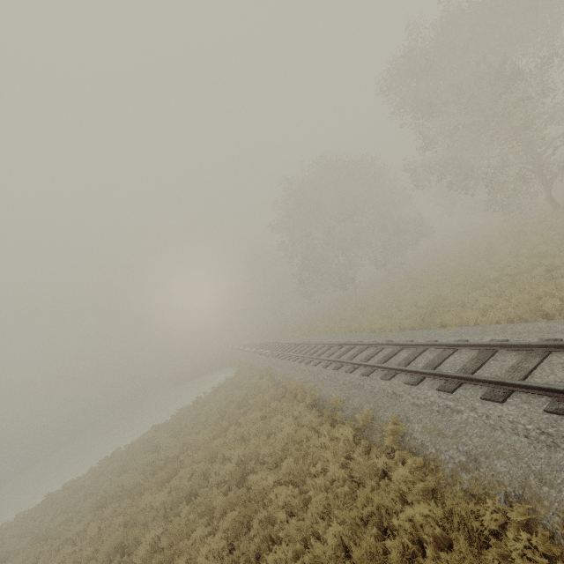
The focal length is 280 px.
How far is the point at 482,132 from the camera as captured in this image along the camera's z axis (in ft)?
62.0

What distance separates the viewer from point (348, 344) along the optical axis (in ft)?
49.4

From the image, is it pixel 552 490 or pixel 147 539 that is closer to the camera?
pixel 552 490

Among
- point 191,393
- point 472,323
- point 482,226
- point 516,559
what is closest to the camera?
point 516,559

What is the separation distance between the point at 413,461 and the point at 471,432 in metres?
1.30

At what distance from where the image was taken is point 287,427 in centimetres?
990

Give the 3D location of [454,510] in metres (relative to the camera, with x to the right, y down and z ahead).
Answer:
(2.76, 3.67, 4.52)

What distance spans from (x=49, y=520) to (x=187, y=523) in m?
13.8

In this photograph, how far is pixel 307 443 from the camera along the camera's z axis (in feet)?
31.2

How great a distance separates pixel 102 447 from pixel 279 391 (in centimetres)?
3281

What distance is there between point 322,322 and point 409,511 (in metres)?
23.8

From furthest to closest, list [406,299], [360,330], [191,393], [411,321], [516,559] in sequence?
[191,393]
[406,299]
[360,330]
[411,321]
[516,559]

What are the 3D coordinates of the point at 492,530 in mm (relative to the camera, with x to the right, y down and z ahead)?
(3226, 3821, 4328)

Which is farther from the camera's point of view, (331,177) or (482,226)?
(331,177)

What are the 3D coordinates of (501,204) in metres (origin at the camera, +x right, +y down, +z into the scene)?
(19.22, -6.74, 24.66)

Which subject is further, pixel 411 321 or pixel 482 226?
pixel 482 226

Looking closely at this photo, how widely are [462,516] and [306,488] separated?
3.86m

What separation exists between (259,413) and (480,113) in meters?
24.2

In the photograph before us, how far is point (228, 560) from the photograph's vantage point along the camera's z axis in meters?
6.34

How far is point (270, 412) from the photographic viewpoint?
1258 centimetres

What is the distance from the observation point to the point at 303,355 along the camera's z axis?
17.6m
